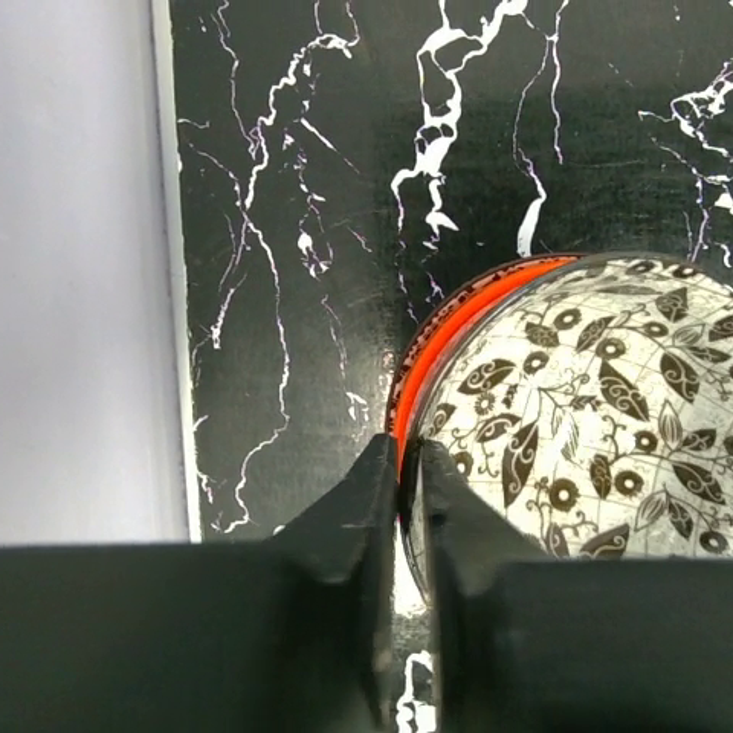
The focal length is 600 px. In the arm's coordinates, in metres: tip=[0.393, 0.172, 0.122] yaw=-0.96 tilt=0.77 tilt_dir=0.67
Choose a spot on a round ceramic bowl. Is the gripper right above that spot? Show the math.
Round ceramic bowl: at (610, 408)
Spot straight below the gripper: (412, 449)
Error right in the picture ≈ 0.060 m
Error up in the picture ≈ 0.003 m
Picture right, in the arm's axes = (cos(yaw), sin(yaw)) = (cos(-0.96), sin(-0.96)) = (0.574, -0.819)
Picture up, in the arm's axes = (-sin(yaw), cos(yaw)) = (0.819, 0.574)
Move = error right × picture right + error up × picture up = 0.060 × (0.574, -0.819) + 0.003 × (0.819, 0.574) = (0.037, -0.047) m
Goal = tip + move = (0.393, 0.172) + (0.037, -0.047) = (0.430, 0.125) m
Length of the move = √(0.037² + (-0.047)²) = 0.060 m
Lined up (within 0.02 m)? 0.060 ≥ 0.02, so no
